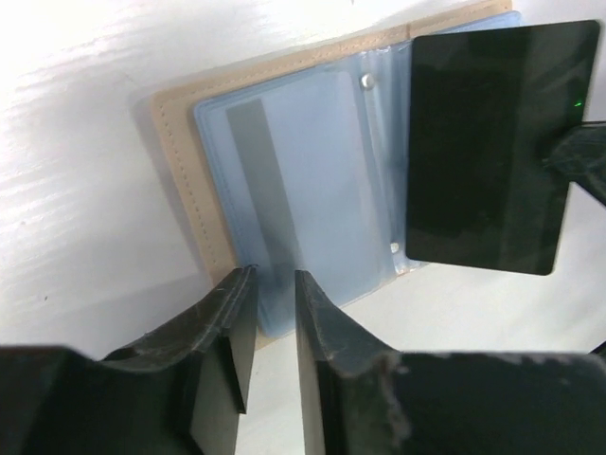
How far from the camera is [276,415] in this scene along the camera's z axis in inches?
7.20

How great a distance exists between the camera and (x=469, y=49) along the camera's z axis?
0.143 meters

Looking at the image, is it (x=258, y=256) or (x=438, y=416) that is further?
(x=258, y=256)

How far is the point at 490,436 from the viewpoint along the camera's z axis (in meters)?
0.029

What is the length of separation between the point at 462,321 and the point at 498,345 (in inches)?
1.63

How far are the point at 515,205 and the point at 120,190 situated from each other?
0.137 meters

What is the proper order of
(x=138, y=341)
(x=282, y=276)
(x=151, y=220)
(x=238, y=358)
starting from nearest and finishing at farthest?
(x=138, y=341), (x=238, y=358), (x=151, y=220), (x=282, y=276)

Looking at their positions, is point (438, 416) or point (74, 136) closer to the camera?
point (438, 416)

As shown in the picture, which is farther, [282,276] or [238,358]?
[282,276]

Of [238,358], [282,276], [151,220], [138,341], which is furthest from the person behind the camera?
[282,276]

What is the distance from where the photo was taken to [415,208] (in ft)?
0.564

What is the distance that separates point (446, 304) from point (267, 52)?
15.3 centimetres

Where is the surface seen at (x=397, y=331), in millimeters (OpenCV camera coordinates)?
(46, 51, 204)

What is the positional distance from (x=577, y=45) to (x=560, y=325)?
207 mm

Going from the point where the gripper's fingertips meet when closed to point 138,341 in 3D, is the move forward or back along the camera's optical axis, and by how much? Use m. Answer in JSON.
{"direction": "back", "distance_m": 0.070}

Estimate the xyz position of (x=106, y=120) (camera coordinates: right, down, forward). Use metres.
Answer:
(-0.060, -0.032, 0.122)

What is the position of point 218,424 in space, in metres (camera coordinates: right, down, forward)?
(-0.017, 0.039, 0.081)

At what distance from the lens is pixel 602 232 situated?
0.884ft

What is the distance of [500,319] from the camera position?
242 millimetres

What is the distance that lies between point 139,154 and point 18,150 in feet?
0.109

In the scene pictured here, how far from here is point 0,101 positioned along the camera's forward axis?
4.28 inches

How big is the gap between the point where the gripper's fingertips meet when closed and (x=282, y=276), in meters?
0.013

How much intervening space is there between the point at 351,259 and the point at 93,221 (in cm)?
10.0

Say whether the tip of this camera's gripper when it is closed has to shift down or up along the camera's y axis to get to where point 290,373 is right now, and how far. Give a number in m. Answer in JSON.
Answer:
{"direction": "down", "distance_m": 0.046}

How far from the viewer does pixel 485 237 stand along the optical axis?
160 mm

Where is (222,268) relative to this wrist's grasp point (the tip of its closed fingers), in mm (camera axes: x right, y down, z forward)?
(-19, -3, 2)

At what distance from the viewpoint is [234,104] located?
0.447 ft
